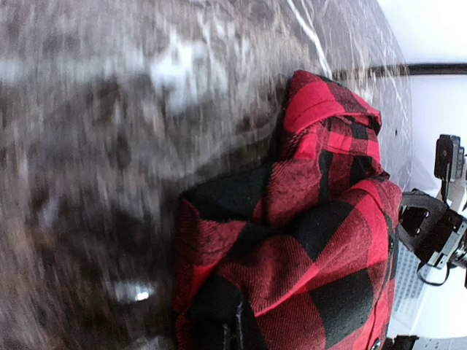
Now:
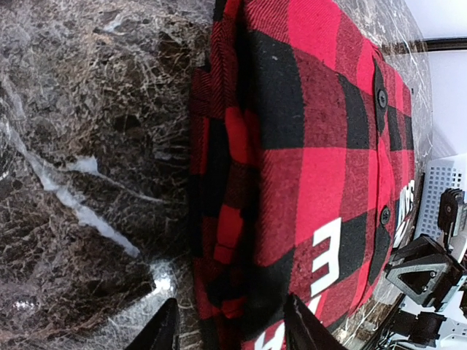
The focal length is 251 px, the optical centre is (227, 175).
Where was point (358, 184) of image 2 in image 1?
hidden
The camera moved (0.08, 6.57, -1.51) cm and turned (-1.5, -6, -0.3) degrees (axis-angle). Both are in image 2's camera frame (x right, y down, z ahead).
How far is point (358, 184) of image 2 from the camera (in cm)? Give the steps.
In image 1: hidden, so can't triangulate
Depth ~ 12.6 cm
